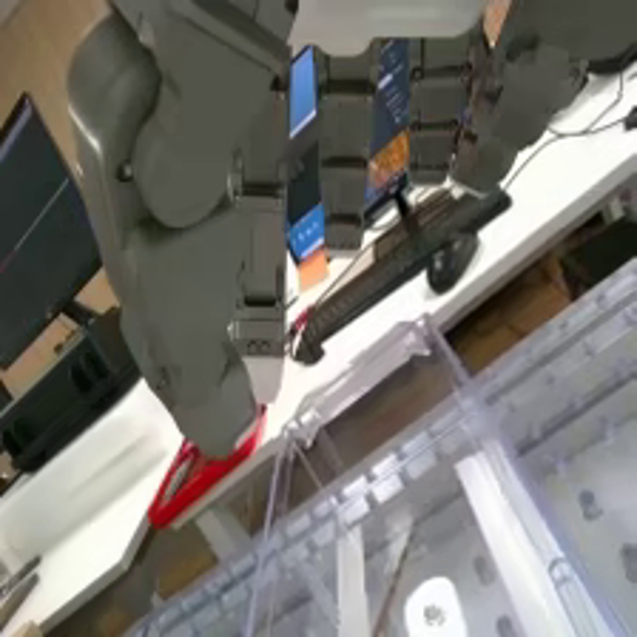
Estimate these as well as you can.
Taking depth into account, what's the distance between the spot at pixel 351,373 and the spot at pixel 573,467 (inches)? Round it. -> roughly 5 in
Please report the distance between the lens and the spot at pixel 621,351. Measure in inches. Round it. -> roughly 8 in
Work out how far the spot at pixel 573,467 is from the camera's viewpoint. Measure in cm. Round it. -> roughly 18 cm
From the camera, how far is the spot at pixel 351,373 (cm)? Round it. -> roughly 25 cm
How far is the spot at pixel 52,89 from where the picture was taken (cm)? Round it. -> roughly 256 cm
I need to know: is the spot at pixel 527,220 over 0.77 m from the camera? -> nope
